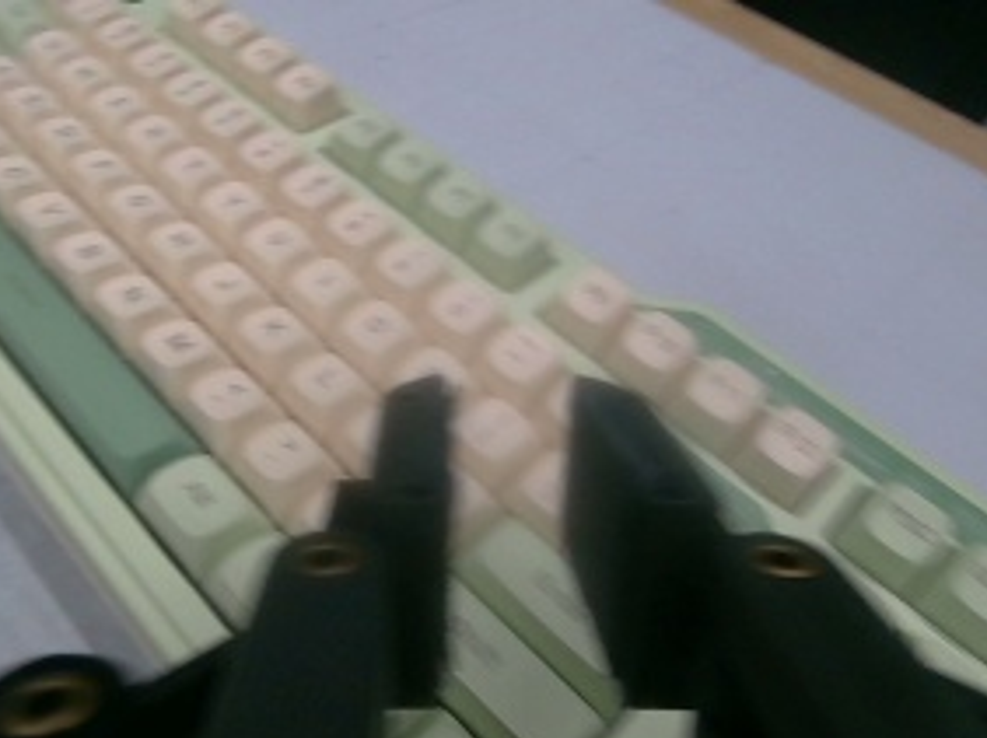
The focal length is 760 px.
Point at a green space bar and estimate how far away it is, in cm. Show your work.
Position in the image: (110, 410)
Edges: (4, 350), (65, 297)
Size in the image = √((65 - 4)² + (350 - 297)²) = 81 px
Actual size ≈ 1.7 cm
Distance = focal length × actual size / size in the image = 760 × 1.7 / 81 = 16.0 cm
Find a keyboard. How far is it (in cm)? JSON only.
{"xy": [183, 253], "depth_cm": 18.5}
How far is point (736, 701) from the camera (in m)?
0.07
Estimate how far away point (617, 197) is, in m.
0.28
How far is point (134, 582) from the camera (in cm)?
14.3
